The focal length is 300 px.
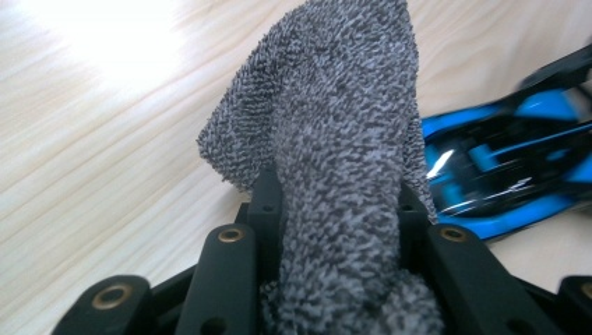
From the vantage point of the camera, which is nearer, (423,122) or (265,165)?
(265,165)

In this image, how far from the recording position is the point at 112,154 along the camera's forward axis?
0.150m

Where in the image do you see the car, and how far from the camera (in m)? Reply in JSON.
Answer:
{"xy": [503, 168], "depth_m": 0.129}

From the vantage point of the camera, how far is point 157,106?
0.543 ft

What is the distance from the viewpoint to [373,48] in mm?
77

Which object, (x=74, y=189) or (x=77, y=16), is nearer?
(x=74, y=189)

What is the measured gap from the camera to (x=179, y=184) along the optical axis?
14.6cm

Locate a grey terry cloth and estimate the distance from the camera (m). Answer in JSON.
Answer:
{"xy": [335, 126], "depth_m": 0.070}

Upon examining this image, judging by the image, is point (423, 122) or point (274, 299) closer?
point (274, 299)

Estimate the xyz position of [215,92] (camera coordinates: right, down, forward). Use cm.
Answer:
(-4.6, -4.3, 17.4)

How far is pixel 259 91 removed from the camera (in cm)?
9.2

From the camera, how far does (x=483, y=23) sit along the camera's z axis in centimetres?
23.2

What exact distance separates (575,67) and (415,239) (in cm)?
16.0

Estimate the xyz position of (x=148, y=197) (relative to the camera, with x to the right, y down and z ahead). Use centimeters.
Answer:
(-6.9, 1.4, 14.2)

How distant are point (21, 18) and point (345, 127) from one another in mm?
227

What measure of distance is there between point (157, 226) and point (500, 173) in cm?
15.2

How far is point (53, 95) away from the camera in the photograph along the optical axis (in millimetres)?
162

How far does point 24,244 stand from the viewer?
0.127 m
